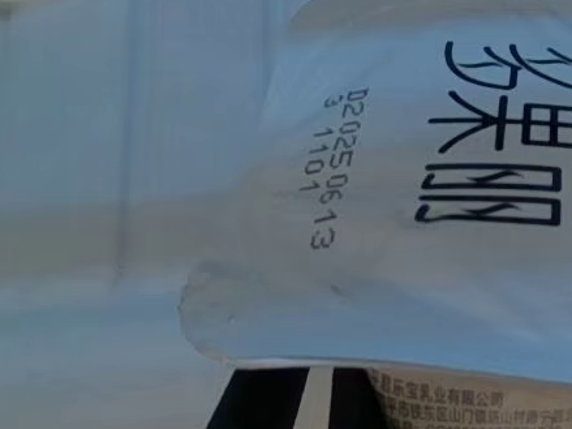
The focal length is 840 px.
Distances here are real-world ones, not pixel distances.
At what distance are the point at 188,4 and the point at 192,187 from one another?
0.045 meters

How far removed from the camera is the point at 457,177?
92 mm

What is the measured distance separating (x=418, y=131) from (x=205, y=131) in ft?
0.281

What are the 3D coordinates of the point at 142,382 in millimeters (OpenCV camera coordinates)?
(-25, 30, 158)

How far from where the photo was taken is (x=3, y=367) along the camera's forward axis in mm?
163

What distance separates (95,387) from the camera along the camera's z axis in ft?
0.521

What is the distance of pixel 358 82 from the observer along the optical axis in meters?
0.106

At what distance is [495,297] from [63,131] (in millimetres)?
122

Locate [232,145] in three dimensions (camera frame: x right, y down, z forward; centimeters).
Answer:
(-1.0, -1.4, 18.0)

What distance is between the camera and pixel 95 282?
0.167m

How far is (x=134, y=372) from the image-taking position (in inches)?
6.25

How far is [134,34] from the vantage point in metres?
0.190

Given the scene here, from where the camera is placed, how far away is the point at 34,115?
185mm

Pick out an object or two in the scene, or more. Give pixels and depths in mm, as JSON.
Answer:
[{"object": "cup", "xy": [514, 202], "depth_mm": 88}]

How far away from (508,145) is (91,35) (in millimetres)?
122
